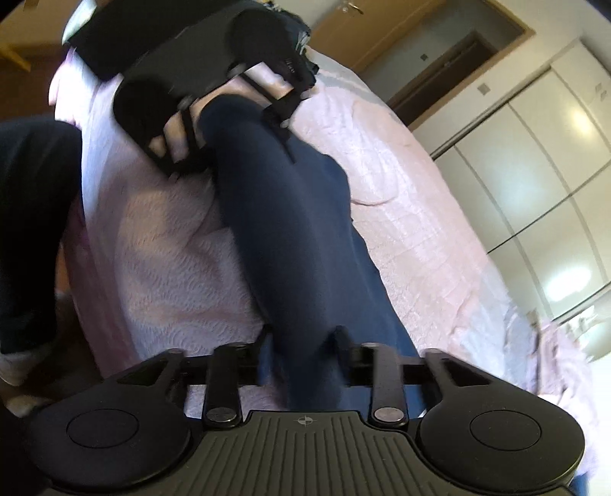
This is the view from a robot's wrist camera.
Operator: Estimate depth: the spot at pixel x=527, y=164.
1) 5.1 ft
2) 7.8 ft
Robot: 1
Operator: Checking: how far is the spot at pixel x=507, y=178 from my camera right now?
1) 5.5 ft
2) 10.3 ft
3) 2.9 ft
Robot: 1
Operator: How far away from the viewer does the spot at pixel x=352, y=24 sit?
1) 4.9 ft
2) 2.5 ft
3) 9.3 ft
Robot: 1
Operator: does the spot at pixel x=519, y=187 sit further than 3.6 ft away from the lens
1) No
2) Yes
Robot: 2
